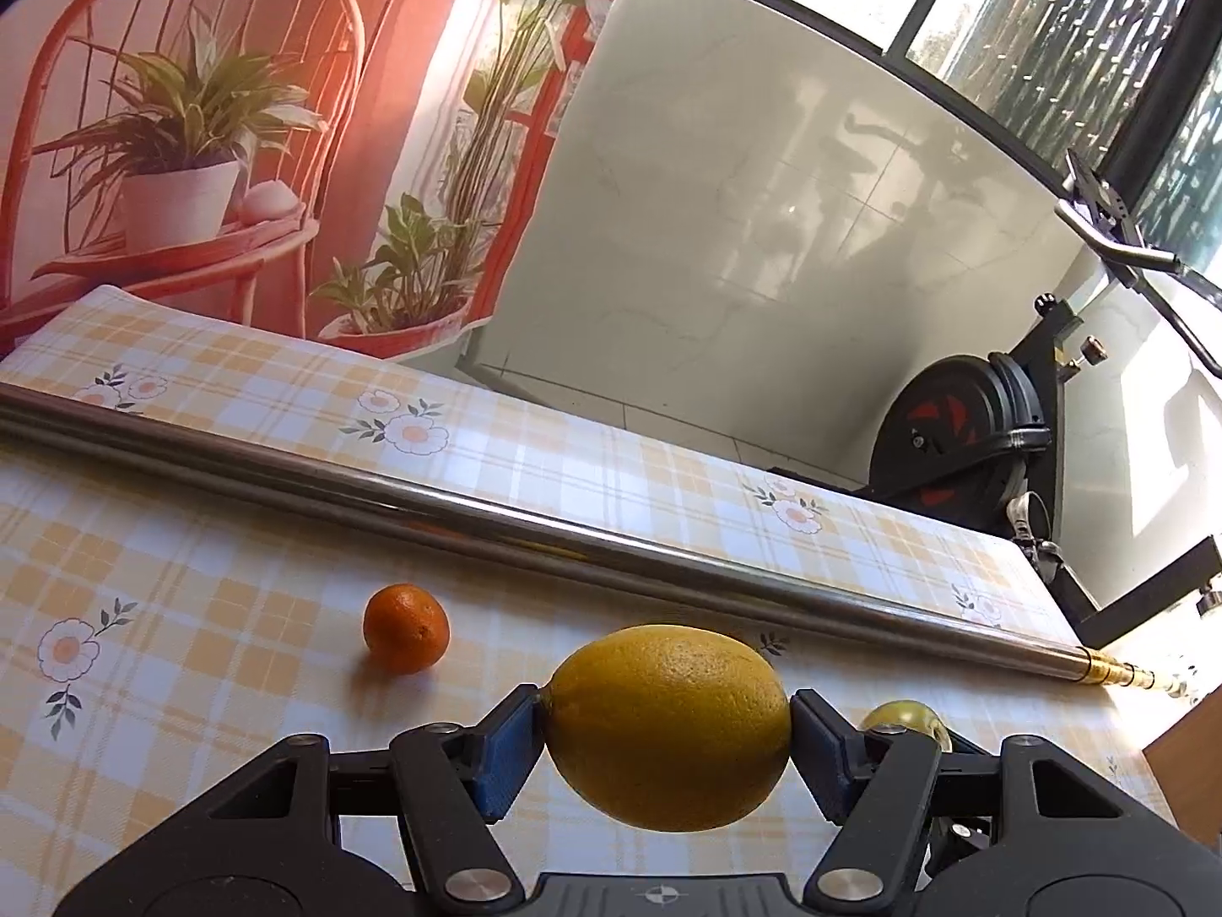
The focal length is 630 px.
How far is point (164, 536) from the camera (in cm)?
22.3
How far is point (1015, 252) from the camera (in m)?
1.273
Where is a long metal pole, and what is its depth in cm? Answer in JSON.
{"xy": [218, 464], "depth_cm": 24.1}
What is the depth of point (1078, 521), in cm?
115.5
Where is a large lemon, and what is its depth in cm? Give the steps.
Position in the image: (667, 727)
Opposite edges: (546, 727), (790, 727)
Size in pixels = 790 − 546 = 244 px
Actual size ≈ 5.2 cm
Distance from the camera = focal length × actual size / size in pixels = 630 × 5.2 / 244 = 13.4 cm
